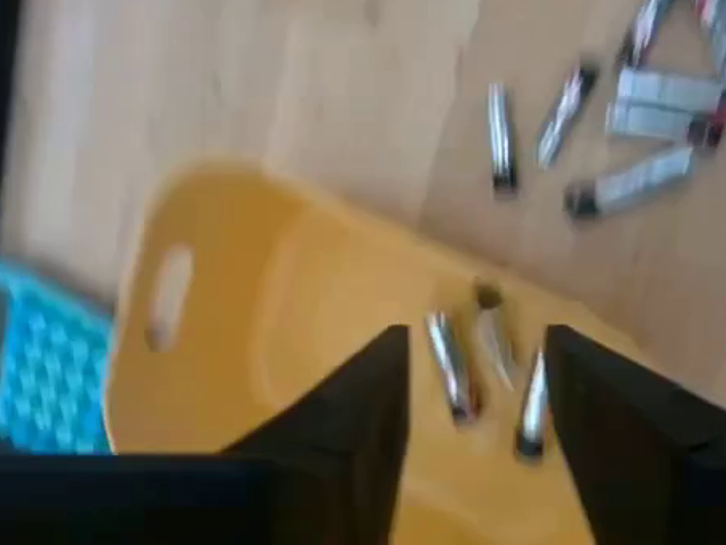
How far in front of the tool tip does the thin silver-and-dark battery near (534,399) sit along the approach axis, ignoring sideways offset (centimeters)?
10.0 cm
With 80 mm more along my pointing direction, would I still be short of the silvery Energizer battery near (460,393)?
yep
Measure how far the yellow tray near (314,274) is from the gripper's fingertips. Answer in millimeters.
175 mm
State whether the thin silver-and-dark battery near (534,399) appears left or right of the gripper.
right
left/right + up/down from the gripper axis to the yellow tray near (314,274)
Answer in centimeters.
7.1 cm to the left and 4.3 cm down
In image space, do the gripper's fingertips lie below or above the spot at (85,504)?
above
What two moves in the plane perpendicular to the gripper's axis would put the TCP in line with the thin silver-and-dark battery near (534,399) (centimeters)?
3.6 cm to the right and 8.2 cm down
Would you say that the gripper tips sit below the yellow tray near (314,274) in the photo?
yep
